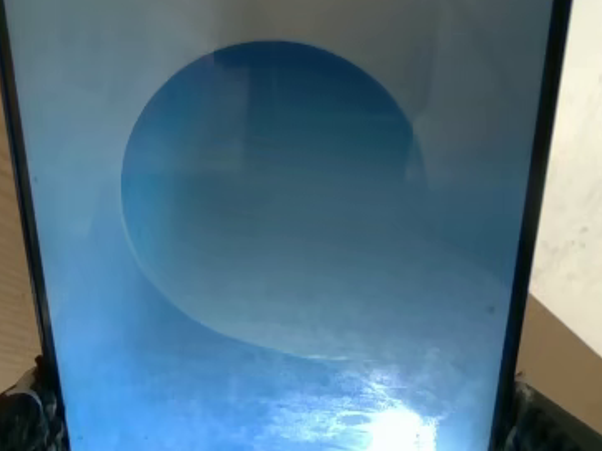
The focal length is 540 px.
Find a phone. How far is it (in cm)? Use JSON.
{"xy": [282, 80], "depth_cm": 7.5}
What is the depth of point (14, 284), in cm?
22.8
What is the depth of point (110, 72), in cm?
7.5
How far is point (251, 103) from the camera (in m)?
0.076
